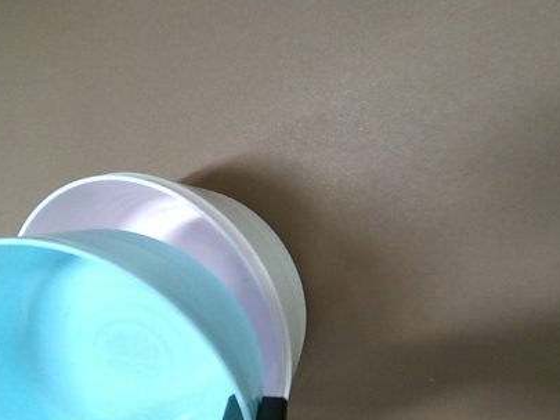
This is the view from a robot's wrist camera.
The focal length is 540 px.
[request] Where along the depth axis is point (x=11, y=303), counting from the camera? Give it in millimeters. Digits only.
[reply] 178
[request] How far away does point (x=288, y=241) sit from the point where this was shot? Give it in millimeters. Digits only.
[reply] 219
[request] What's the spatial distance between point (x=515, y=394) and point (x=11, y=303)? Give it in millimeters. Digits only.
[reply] 179
